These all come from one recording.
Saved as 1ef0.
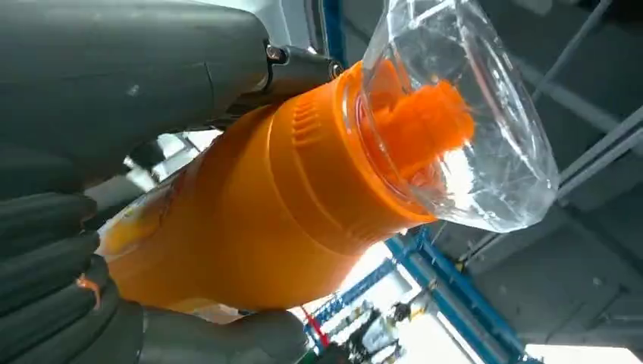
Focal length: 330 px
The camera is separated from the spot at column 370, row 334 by 3.14 meters.
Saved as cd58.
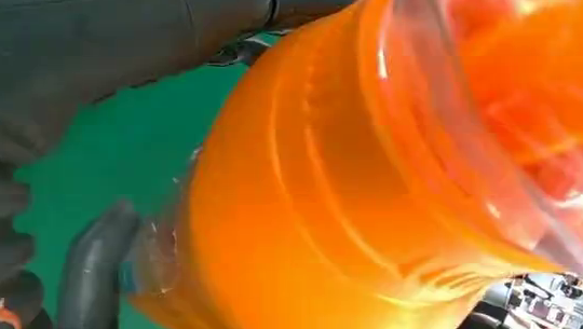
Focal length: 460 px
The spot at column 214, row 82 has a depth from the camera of 0.44 meters.
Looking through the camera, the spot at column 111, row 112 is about 0.36 meters away.
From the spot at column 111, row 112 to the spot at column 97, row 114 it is 0.01 meters.
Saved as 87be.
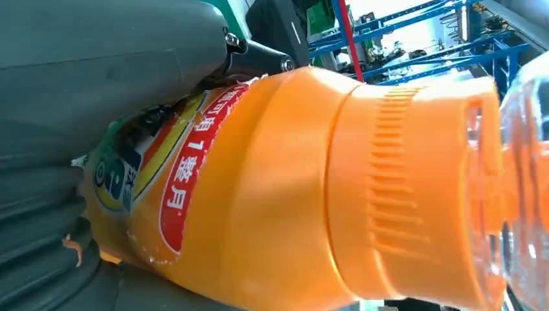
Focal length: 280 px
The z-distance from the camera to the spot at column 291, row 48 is 0.87 meters.
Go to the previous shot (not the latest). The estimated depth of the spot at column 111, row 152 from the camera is 0.37 meters.
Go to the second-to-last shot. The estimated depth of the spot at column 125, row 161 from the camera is 0.38 meters.
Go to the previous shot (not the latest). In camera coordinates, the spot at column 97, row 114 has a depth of 0.35 meters.
